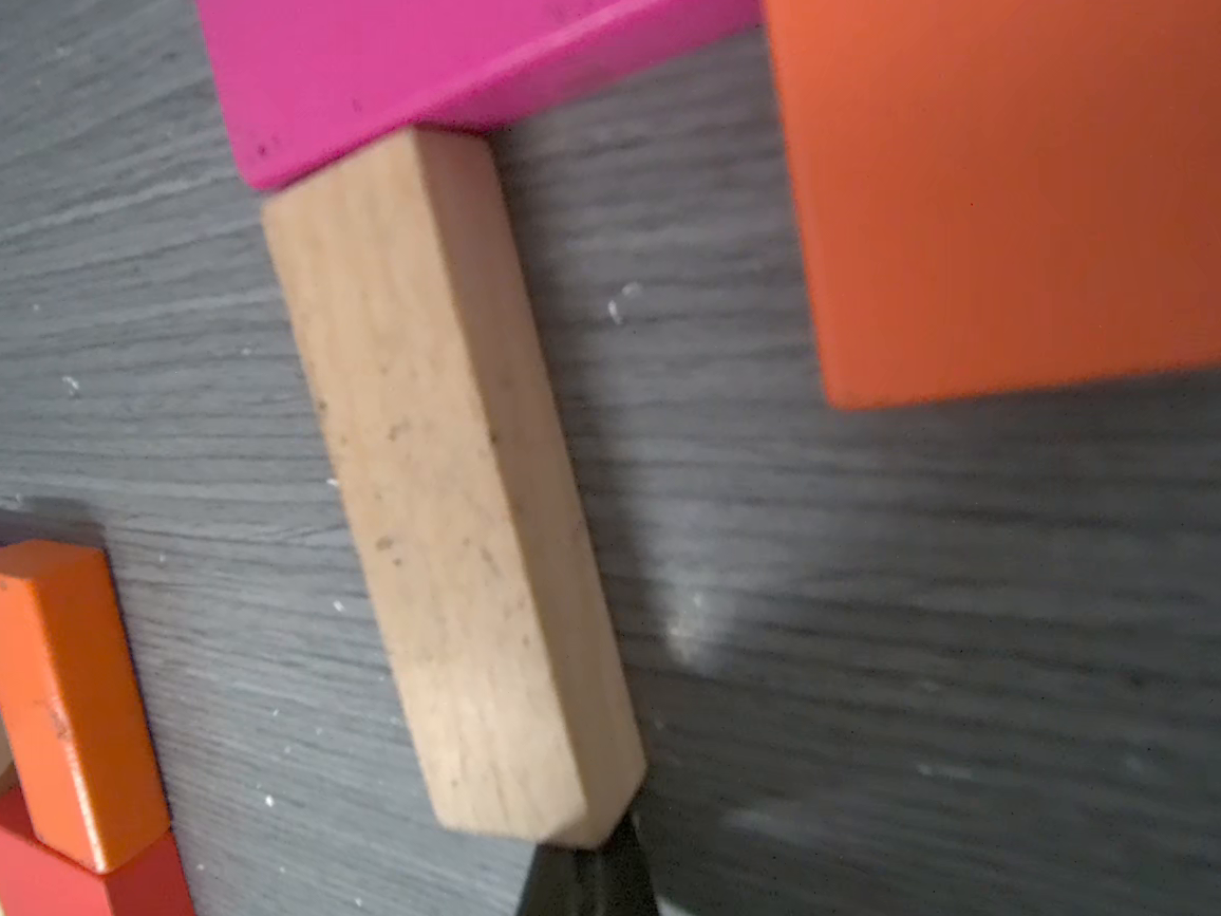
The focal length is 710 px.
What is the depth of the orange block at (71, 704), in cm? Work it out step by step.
Actual span ≈ 2.6 cm
Edges: (5, 723), (136, 686)
Apparent span = √((136 - 5)² + (723 - 686)²) = 136 px
Depth = focal length · actual span / apparent span = 710 · 2.6 / 136 = 13.6 cm
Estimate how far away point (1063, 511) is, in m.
0.063
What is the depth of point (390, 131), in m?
0.070
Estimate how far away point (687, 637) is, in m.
0.083
